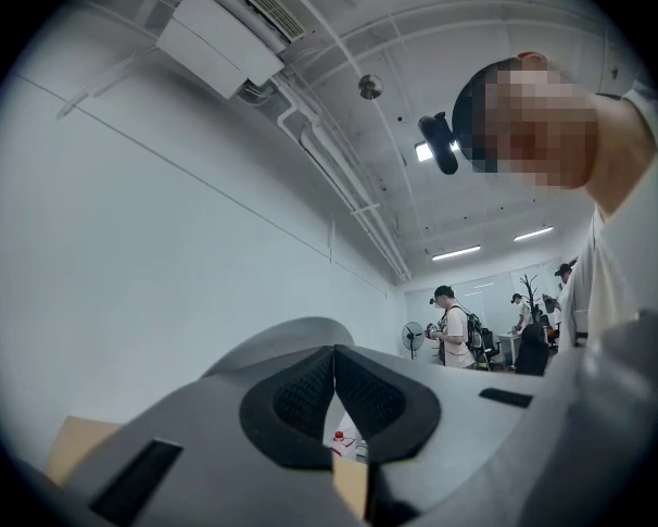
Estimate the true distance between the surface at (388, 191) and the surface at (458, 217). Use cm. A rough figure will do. approximately 219 cm
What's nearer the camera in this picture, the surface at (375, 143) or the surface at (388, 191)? the surface at (375, 143)
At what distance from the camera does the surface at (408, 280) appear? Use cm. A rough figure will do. approximately 482 cm
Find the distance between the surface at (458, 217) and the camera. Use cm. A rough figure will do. approximately 347 cm
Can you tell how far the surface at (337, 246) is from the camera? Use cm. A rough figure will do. approximately 227 cm
